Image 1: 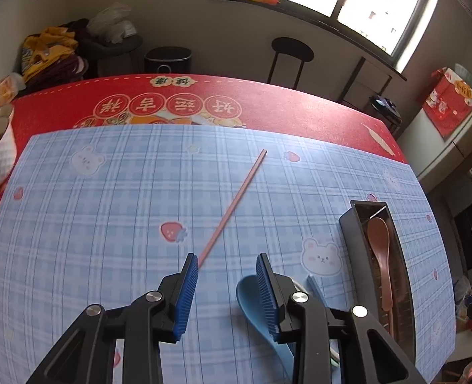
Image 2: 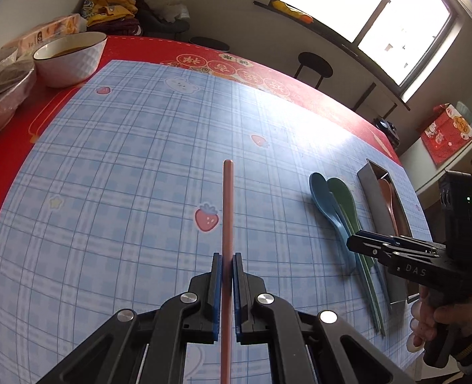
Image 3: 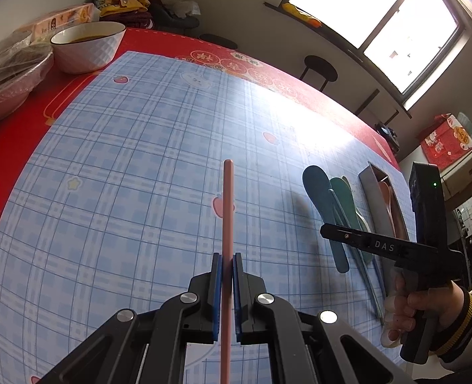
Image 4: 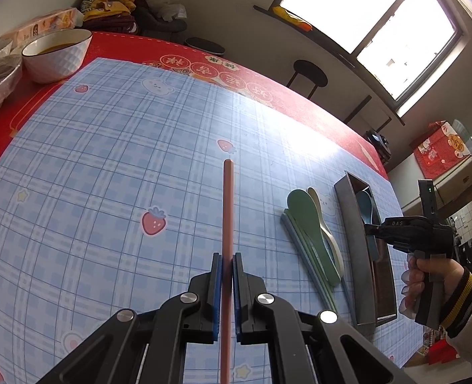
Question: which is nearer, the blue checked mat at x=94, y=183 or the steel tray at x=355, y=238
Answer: blue checked mat

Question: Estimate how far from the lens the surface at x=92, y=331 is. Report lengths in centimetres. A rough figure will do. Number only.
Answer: 11

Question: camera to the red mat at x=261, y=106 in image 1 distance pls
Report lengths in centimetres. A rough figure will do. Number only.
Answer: 40

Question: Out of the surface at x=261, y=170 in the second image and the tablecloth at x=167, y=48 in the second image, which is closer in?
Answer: surface at x=261, y=170 in the second image

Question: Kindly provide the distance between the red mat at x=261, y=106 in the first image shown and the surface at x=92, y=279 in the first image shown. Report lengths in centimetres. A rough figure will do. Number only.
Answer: 41

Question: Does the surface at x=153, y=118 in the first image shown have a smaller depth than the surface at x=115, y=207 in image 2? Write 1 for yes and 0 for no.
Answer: 0

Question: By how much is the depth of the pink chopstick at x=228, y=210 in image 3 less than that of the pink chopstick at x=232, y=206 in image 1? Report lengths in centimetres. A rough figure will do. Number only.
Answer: 13

